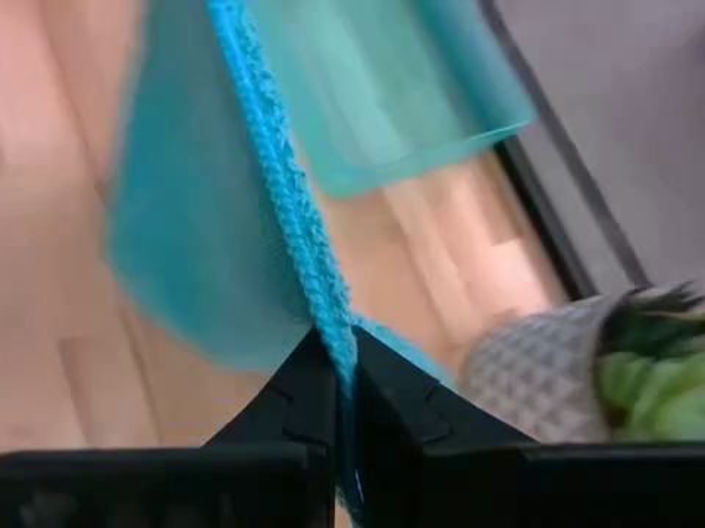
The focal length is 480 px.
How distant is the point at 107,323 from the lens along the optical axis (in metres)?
0.311

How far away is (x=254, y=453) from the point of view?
34mm

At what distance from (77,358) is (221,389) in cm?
9.7

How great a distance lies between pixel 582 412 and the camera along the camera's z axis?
0.906 ft

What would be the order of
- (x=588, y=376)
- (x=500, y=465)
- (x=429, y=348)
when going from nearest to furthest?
1. (x=500, y=465)
2. (x=588, y=376)
3. (x=429, y=348)

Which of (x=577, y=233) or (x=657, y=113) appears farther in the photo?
(x=657, y=113)

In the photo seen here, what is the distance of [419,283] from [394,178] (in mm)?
93

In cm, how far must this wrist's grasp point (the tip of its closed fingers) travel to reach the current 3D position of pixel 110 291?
26.7

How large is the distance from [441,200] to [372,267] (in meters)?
0.097

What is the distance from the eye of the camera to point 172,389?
314mm

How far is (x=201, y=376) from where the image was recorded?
1.060ft

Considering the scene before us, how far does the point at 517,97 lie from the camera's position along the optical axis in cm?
41.6

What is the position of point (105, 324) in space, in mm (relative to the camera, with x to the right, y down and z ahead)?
(-169, 42, 310)

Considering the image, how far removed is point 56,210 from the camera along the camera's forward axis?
1.050ft

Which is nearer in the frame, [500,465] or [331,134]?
[500,465]

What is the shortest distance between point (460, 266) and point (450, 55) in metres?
0.206

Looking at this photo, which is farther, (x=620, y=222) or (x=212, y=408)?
(x=620, y=222)

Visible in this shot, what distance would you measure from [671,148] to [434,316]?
1993mm

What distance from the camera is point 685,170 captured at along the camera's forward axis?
193.5cm

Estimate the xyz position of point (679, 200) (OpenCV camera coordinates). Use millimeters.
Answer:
(1192, -235, 1871)

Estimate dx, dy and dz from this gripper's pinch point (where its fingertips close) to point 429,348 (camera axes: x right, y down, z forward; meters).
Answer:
(0.061, 0.049, 0.280)

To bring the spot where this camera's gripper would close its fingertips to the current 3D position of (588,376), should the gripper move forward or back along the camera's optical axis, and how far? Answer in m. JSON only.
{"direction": "forward", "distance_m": 0.168}

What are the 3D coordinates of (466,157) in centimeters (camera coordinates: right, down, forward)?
(10.5, -9.9, 45.7)

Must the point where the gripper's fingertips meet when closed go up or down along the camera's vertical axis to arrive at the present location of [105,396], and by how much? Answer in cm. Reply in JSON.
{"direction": "down", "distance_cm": 6.9}

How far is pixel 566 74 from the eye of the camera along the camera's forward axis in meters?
1.890

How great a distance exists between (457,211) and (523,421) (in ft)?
0.633

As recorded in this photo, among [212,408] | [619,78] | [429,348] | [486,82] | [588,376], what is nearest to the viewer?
[588,376]
